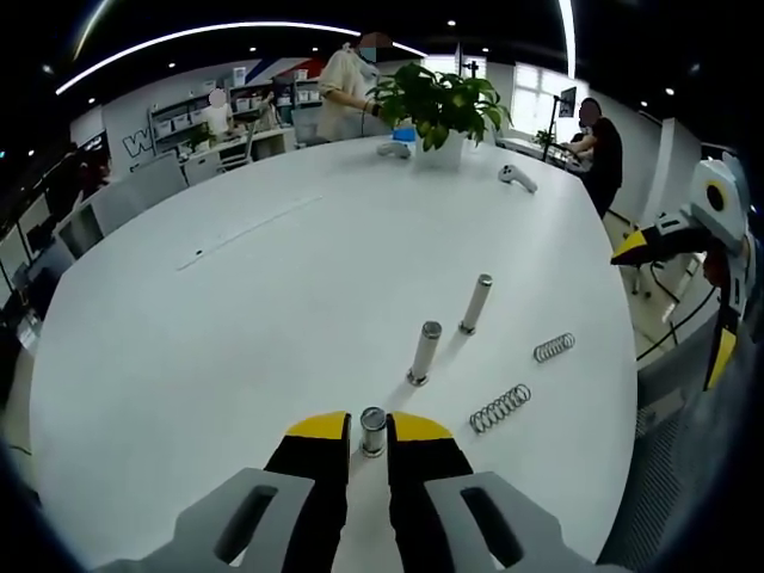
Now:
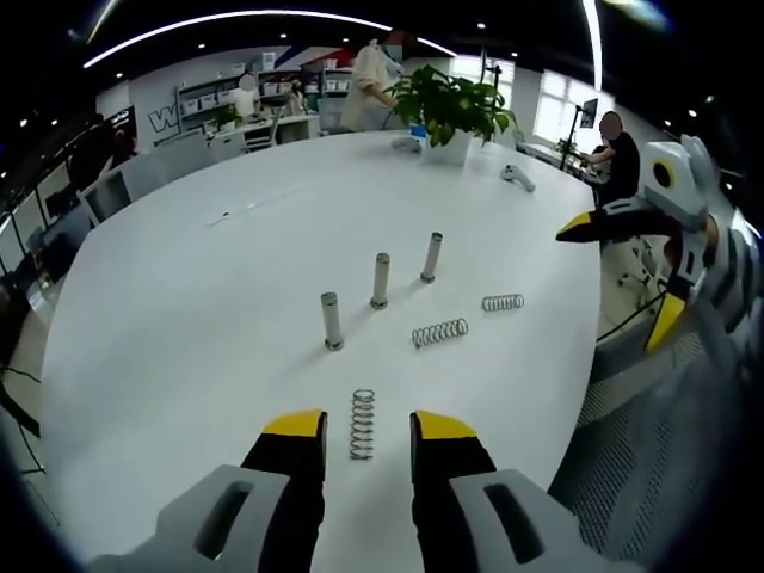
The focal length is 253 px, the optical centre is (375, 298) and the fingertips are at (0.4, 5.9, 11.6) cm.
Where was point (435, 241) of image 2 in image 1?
[482, 286]
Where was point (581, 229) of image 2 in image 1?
[635, 252]
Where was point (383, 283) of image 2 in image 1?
[429, 357]
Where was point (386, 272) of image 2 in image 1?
[433, 347]
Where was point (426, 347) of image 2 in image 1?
[489, 429]
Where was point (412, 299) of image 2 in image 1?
[457, 359]
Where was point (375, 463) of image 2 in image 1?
out of view
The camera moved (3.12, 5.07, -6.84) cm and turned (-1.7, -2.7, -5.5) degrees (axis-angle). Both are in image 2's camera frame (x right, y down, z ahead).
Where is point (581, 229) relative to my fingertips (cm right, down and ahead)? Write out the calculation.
Match in image 1: (635, 252)
Lens distortion: too large to triangulate
Estimated depth ~ 19.2 cm
Right of the camera ~ 21.7 cm
Down from the camera ~ -7.2 cm
Offset = (right, down, depth) - fingertips = (21.7, -7.2, 19.2) - (0.4, 5.9, 11.6) = (21.3, -13.1, 7.6) cm
Would the fingertips close on that exact spot? no
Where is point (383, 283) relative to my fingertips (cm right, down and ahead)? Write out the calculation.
Match in image 1: (429, 357)
Lens distortion: small
With the camera's turn undone = (429, 357) rotated by (1.7, 2.7, 5.5) degrees = (436, 355)
Shift in y = 355 - 283 = 72 px
Pixels from centre = 355 - 298 = 57 px
Depth = (focal length * move down - pixels from centre * move ahead) / shift = (253 * 5.07 - 57 * (-6.84)) / 72 = (1282.71 - (-389.88)) / 72 = 1672.59 / 72 = 23.2 cm
Right of the camera = (x - centre x) * depth / focal length = (383 - 375) * 23.2 / 253 = 0.7 cm
Down from the camera = (y - centre y) * depth / focal length = (283 - 298) * 23.2 / 253 = -1.4 cm
Offset = (right, down, depth) - fingertips = (0.7, -1.4, 23.2) - (0.4, 5.9, 11.6) = (0.3, -7.3, 11.6) cm
Would the fingertips close on that exact spot? no
